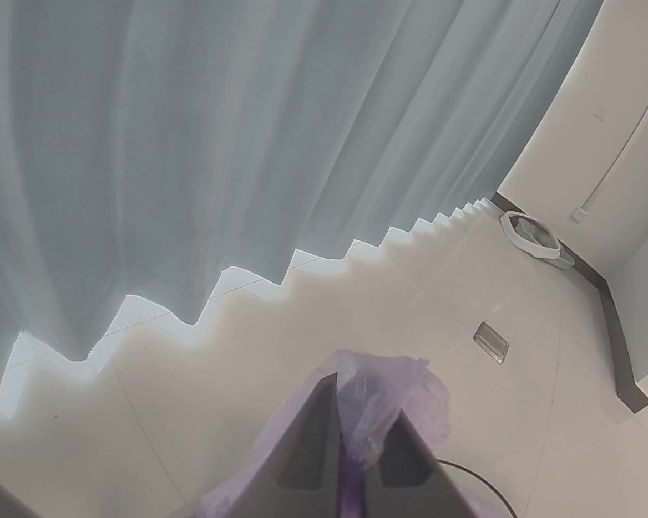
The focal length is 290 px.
### distance from camera to the surface at (586, 127)? Answer in a sentence.
From where the picture was taken, the surface at (586, 127) is about 46.0 in away.

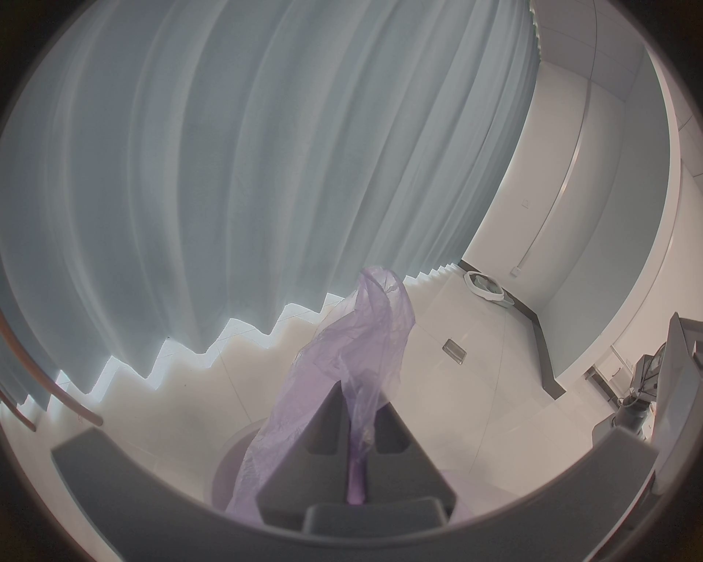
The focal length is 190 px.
### distance from camera to the surface at (488, 365)? Answer in a sentence.
From where the picture was taken, the surface at (488, 365) is about 30.8 in away.

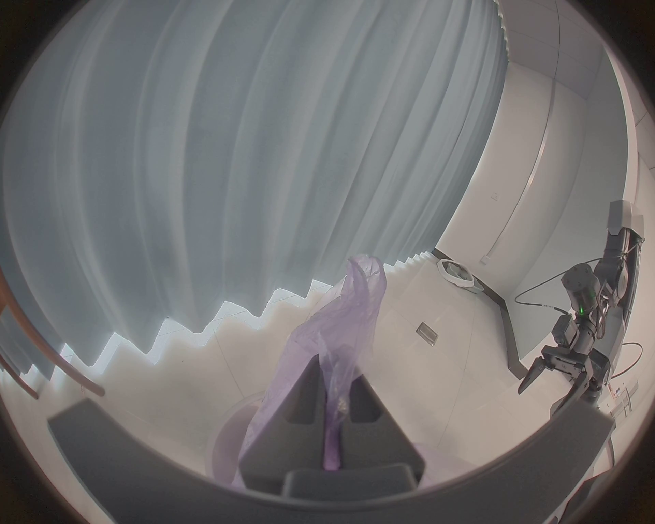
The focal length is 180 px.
### distance from camera to the surface at (403, 306)? Answer in a sentence.
From where the picture was taken, the surface at (403, 306) is about 37.3 in away.

